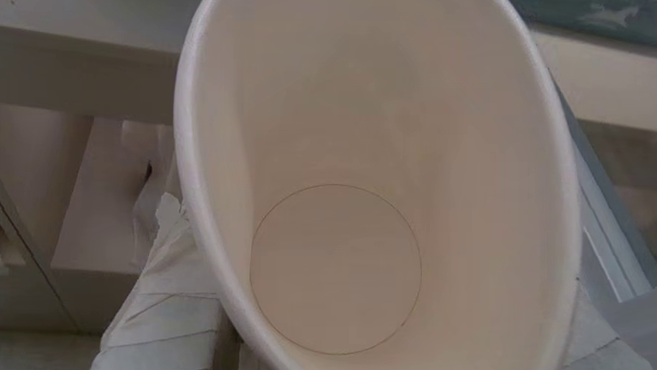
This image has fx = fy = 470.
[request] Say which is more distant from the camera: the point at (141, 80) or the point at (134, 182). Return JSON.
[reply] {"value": "point at (134, 182)"}
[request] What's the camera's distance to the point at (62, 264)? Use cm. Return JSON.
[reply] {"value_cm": 74.5}
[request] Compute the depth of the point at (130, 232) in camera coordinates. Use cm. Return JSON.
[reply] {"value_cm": 80.0}
